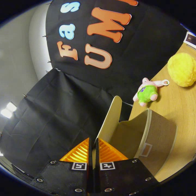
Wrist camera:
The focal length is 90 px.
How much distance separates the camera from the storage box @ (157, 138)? 0.158 meters
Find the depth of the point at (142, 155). 0.129 meters
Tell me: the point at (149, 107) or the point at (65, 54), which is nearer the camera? the point at (149, 107)
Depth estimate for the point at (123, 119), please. 1.101 meters
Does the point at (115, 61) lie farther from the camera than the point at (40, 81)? no
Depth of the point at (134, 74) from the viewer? 0.780 meters
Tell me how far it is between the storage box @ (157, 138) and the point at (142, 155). 0.062 meters
